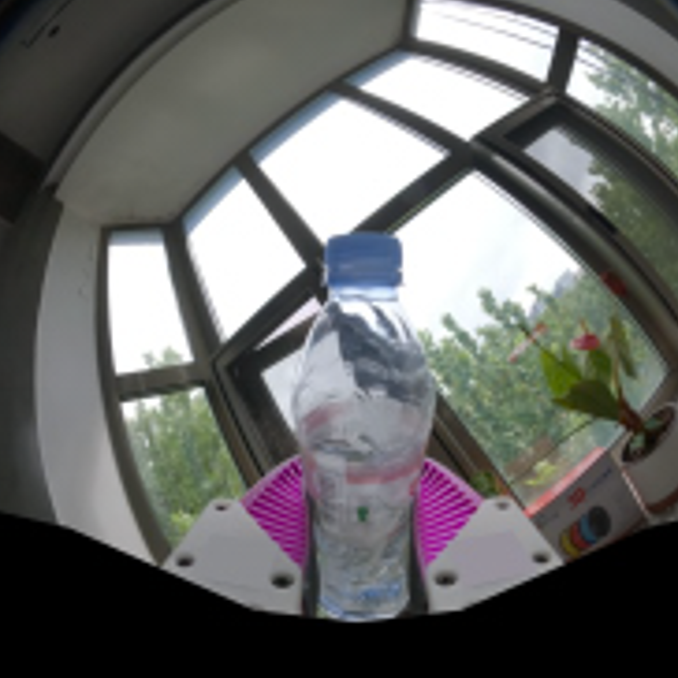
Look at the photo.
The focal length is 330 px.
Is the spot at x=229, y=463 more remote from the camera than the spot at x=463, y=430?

Yes

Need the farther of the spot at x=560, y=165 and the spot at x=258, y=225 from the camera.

The spot at x=258, y=225

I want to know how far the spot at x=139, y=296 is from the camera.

1394 mm

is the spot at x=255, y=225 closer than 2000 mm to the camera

Yes

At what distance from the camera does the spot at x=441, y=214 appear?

1064 mm

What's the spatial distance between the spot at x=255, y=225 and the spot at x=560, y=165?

1373 mm

